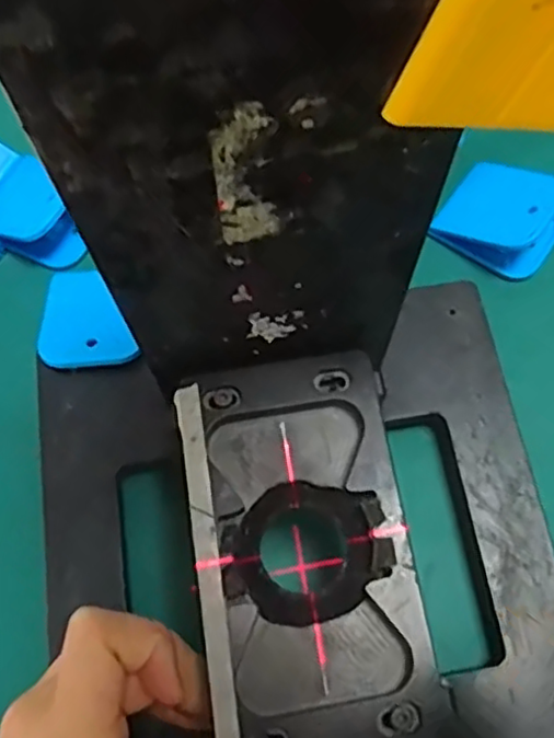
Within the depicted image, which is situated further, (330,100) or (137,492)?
(137,492)

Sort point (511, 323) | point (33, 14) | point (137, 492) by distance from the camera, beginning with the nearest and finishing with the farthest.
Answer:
1. point (33, 14)
2. point (137, 492)
3. point (511, 323)

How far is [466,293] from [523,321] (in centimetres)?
3.6

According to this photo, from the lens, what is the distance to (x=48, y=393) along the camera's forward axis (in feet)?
1.01

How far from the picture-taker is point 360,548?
245 millimetres

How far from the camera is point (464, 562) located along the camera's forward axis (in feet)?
0.95

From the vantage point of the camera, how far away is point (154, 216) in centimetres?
17.0

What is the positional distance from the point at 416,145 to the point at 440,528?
0.19 m

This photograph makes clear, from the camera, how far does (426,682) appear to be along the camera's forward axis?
22.1 centimetres

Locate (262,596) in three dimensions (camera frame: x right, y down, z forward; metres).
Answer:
(-0.005, 0.075, 0.241)

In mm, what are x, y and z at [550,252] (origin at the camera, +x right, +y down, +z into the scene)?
(134, -57, 346)

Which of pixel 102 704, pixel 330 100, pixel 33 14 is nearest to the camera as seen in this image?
pixel 33 14

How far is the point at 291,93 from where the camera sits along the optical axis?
0.448 ft

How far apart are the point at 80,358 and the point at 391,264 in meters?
0.16

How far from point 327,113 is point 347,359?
4.96 inches

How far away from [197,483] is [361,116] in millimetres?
141

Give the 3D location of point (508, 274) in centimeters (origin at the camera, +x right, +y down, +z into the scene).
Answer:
(11.3, -4.6, 34.4)

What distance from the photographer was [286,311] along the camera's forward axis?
232mm

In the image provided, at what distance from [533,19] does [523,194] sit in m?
0.23

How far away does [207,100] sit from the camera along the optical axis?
0.443 ft

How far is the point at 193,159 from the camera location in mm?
151

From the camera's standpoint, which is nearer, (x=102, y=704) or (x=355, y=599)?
(x=102, y=704)

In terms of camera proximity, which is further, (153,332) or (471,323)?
(471,323)
